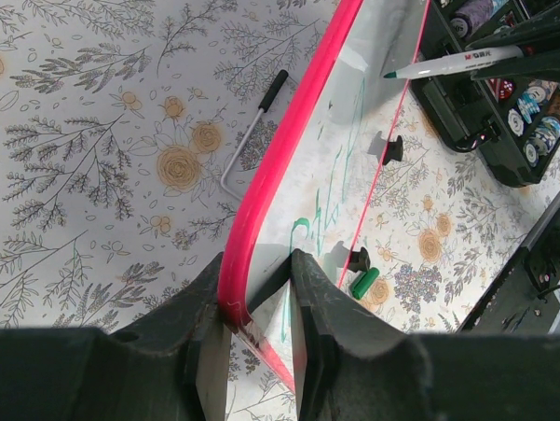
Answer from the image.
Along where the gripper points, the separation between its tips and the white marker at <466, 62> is 5 inches.
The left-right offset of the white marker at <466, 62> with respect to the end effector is 4 inches to the right.
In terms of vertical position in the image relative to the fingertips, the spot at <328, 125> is further up.
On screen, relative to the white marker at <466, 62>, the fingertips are lower.
